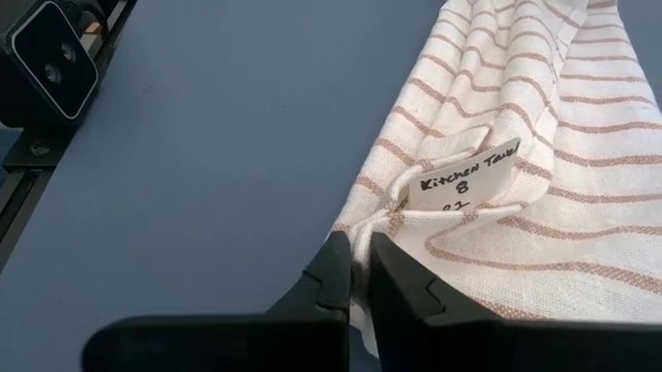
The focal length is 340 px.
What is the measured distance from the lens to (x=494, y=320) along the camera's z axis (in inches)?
1.48

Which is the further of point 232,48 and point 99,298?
point 232,48

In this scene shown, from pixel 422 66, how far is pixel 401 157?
7.9 cm

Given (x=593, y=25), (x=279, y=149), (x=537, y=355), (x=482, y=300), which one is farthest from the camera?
(x=593, y=25)

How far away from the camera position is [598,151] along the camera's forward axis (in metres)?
0.19

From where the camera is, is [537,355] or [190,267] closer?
[537,355]

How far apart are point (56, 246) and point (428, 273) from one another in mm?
150

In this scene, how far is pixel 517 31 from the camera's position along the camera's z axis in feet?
0.77

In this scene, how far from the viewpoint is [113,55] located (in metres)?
0.21

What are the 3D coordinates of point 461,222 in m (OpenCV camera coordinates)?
(0.054, 0.015, 0.141)

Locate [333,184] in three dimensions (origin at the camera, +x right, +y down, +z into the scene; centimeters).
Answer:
(0.0, -0.2, 17.2)

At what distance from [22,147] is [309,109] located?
0.15m

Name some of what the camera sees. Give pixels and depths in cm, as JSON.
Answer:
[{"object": "paper tag", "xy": [465, 180], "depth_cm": 14.2}]

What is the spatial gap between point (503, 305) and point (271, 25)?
0.24 m

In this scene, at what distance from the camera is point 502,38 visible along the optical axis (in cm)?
24.3

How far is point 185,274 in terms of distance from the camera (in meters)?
0.14

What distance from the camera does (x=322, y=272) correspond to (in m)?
0.07

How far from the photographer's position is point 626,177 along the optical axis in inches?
7.07
